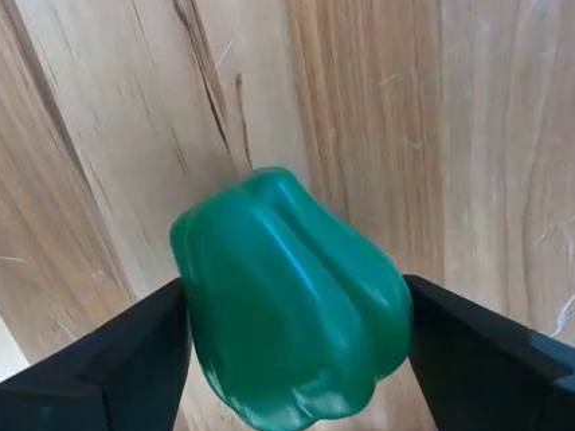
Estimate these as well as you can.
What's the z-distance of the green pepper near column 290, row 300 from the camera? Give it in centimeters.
around 8.4 cm
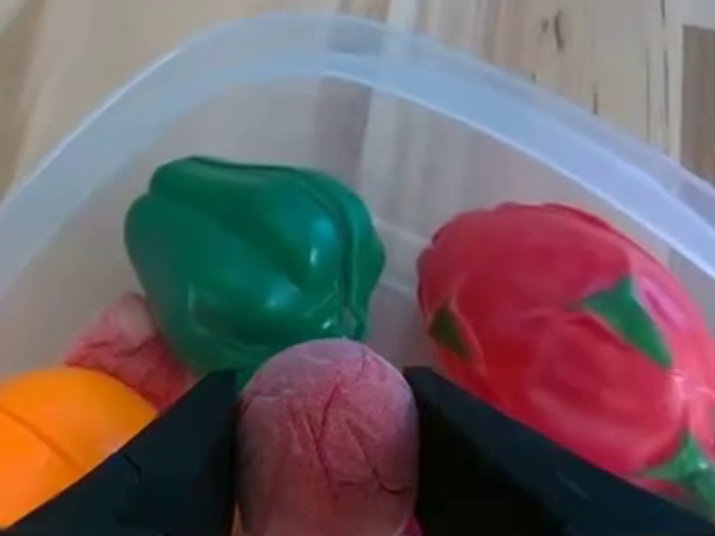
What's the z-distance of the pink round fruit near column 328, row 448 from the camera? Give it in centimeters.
around 8.9 cm
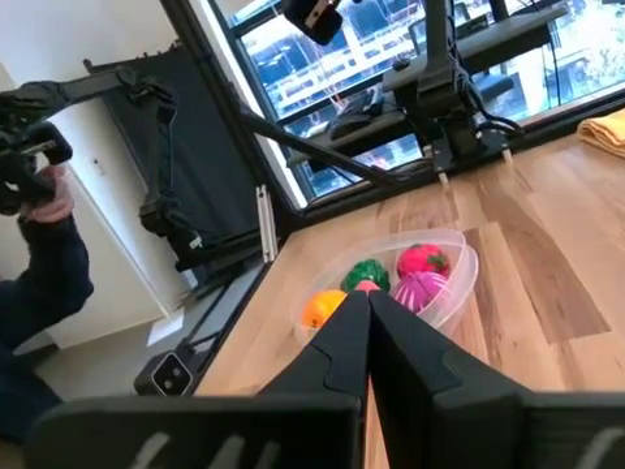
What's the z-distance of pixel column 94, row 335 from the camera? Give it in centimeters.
around 370.4 cm
